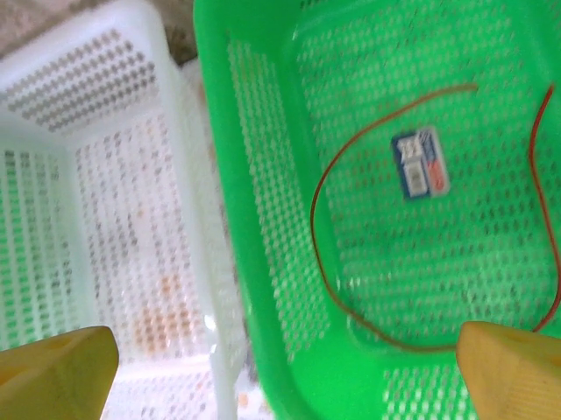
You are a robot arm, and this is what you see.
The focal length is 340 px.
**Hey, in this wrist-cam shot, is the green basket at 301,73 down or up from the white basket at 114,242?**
up

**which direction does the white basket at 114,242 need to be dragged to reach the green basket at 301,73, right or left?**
right

